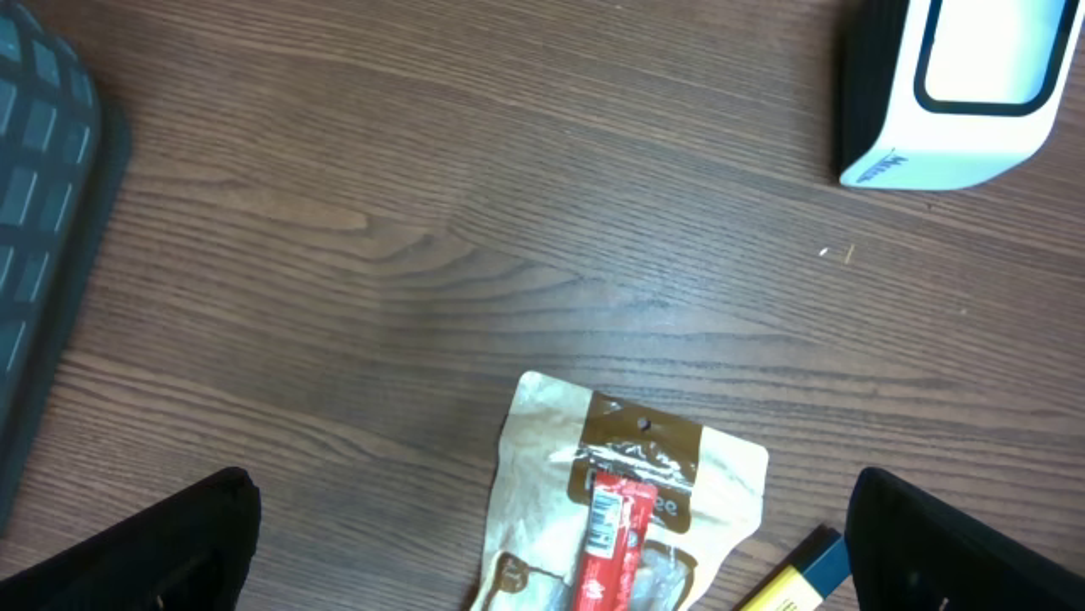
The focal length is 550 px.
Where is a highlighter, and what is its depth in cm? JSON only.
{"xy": [811, 576], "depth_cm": 31.3}
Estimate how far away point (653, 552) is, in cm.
29.7
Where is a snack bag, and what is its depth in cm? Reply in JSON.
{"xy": [578, 433], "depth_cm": 31.5}
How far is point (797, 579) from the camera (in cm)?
31.3
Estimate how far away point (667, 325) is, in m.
0.33
